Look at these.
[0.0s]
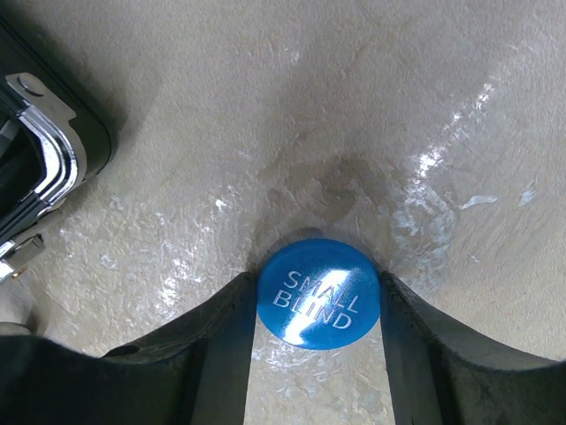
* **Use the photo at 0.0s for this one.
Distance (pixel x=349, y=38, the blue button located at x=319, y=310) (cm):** 9.4
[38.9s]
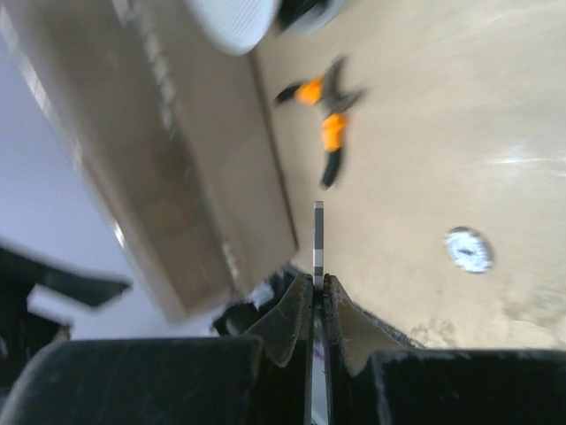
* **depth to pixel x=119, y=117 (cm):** 39.5
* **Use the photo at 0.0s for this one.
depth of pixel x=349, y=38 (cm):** 11.4
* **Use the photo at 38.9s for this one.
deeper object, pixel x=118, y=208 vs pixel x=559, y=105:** pixel x=118, y=208
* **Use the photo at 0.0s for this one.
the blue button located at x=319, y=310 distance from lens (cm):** 14.3
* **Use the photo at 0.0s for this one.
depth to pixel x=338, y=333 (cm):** 14.5
